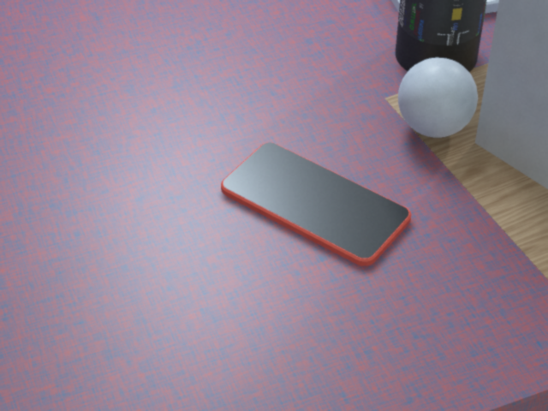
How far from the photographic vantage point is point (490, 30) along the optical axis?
111.4 cm

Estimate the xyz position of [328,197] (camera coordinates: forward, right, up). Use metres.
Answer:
(0.942, 0.044, 0.007)

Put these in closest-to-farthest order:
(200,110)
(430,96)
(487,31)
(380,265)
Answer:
(380,265) < (430,96) < (200,110) < (487,31)

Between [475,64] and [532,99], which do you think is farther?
[475,64]

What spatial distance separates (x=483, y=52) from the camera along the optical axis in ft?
3.575

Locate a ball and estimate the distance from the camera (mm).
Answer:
(437, 98), 958 mm

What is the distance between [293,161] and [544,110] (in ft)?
0.675

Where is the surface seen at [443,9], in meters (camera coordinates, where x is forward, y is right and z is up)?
(1.005, 0.145, 0.167)

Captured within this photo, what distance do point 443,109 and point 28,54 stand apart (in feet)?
1.282

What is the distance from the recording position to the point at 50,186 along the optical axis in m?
0.961

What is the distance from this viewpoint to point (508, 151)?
0.974 m

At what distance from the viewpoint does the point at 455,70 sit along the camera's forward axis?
966 mm

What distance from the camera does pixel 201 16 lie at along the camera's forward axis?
1127 millimetres

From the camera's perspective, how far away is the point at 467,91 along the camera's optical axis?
96.5 cm

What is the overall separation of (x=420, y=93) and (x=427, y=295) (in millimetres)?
180

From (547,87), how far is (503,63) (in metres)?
0.043

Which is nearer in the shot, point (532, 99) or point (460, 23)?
point (532, 99)

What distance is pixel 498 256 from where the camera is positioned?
2.980 ft
